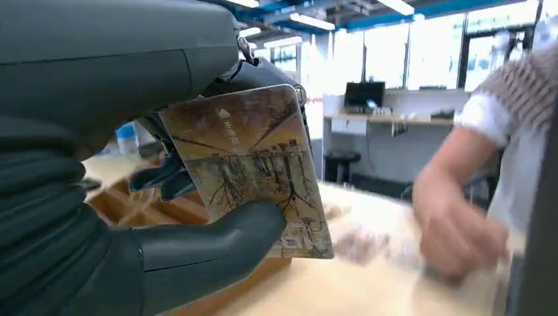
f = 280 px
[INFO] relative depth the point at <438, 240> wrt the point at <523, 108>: -0.19 m
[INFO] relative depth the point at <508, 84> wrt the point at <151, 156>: -0.43 m
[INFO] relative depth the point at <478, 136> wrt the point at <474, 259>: 0.25 m
